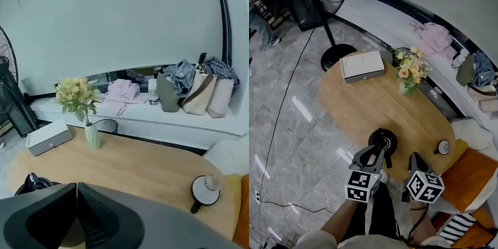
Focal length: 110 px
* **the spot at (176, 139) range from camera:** 902 mm.
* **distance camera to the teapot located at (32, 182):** 152 mm.
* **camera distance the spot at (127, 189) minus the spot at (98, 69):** -667 mm.
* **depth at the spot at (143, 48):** 815 mm.
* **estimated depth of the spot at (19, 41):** 923 mm.
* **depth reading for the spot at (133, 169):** 395 mm.
